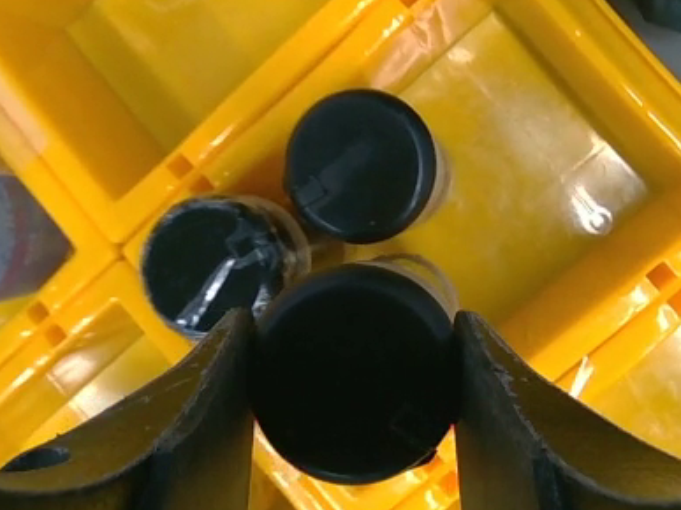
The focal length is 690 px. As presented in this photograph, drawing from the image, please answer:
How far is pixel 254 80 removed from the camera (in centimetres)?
21.2

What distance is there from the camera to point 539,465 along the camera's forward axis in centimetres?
7.2

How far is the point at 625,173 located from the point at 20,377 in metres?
0.233

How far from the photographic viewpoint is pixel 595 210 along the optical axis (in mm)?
269

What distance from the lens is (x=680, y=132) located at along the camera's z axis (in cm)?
22.3

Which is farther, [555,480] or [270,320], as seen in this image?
[270,320]

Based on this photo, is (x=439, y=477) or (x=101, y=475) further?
(x=439, y=477)

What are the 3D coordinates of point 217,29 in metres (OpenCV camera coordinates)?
(-0.052, -0.096, 0.292)

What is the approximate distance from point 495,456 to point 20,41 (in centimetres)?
23.7

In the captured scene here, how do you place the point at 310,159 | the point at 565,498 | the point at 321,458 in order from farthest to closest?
1. the point at 310,159
2. the point at 321,458
3. the point at 565,498

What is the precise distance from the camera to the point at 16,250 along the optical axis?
0.778ft

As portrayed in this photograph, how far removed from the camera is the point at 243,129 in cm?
21.5

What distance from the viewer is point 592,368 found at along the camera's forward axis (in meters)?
0.200

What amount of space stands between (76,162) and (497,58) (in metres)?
0.162

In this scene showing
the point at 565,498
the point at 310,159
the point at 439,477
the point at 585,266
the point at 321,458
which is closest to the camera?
the point at 565,498

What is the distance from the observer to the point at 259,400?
4.82 inches

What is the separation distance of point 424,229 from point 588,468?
21.5cm

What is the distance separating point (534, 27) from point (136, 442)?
0.219 meters

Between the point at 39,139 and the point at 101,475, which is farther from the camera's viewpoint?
the point at 39,139

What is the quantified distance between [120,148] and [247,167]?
68 millimetres

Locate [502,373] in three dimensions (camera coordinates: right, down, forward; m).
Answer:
(0.025, 0.018, 0.104)

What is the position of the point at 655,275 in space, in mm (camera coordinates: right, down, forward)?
(91, 6, 194)

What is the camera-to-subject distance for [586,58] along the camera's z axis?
0.229 m
